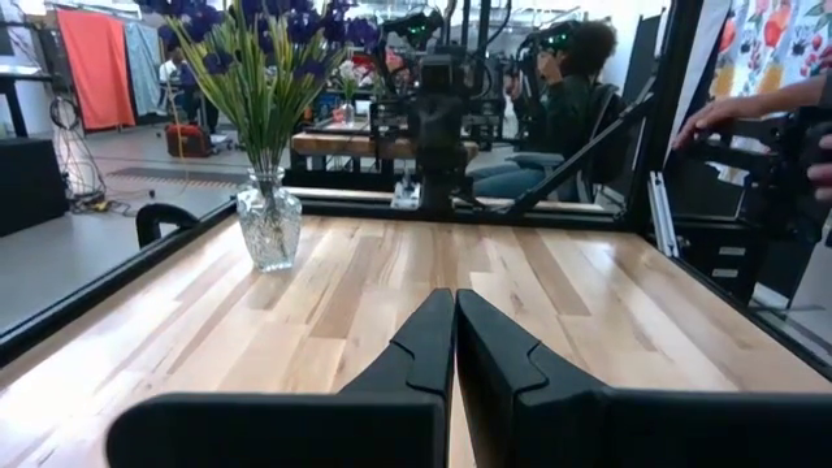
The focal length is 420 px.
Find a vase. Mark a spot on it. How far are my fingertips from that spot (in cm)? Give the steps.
Where the fingertips would meet: pixel (457, 311), depth ~ 11.0 cm
Vase: pixel (267, 203), depth ~ 51.6 cm
Ahead = object depth - fingertip depth = 51.6 - 11.0 = 40.6 cm
Right of the fingertips ~ -19.6 cm
Down from the fingertips ~ -6.1 cm
Straight-line distance = sqrt(ahead**2 + right**2 + down**2) = sqrt(40.6**2 + (-19.6)**2 + (-6.1)**2) = 45.5 cm
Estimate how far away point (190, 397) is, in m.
0.035
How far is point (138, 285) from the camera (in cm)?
49.3
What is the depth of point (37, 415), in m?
0.304
